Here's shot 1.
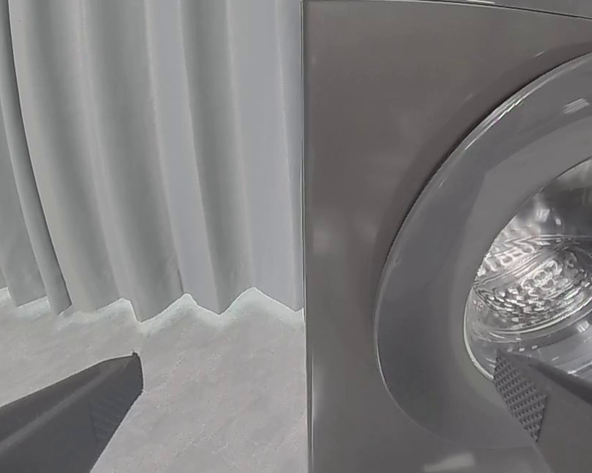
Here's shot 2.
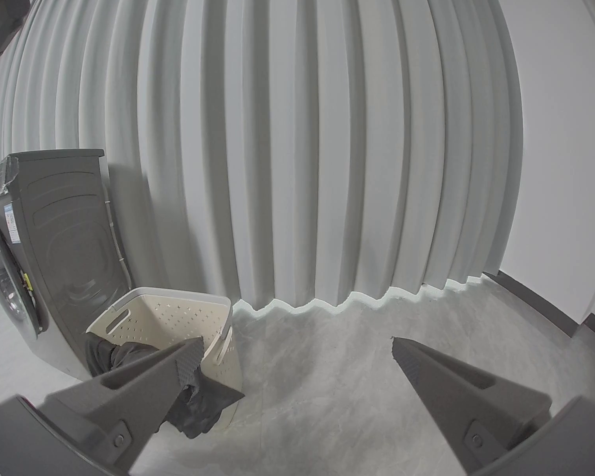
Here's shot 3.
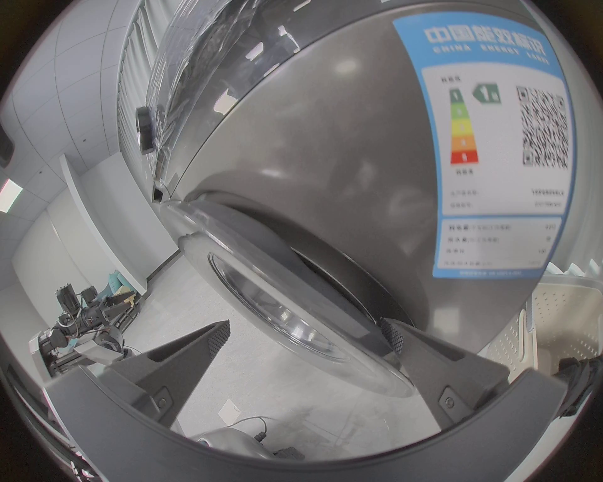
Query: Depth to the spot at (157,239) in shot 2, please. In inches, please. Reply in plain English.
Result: Estimated at 32.2 inches.
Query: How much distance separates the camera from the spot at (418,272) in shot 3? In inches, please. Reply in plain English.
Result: I'd estimate 2.9 inches.
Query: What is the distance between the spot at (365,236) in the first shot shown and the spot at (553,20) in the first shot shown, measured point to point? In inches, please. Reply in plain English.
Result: Somewhere around 9.1 inches.
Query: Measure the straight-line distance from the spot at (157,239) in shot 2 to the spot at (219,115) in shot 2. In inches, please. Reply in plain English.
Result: Somewhere around 24.0 inches.
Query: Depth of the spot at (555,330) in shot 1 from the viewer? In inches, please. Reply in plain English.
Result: The spot at (555,330) in shot 1 sits about 18.0 inches away.
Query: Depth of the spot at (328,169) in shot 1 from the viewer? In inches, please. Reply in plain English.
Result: I'd say 11.4 inches.
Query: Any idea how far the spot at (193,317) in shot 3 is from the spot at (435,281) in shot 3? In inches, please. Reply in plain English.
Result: I get 61.9 inches.
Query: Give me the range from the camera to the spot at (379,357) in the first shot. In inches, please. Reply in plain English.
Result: Roughly 13.4 inches from the viewpoint.
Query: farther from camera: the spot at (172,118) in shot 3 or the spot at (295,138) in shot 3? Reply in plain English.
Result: The spot at (172,118) in shot 3, it's more distant.
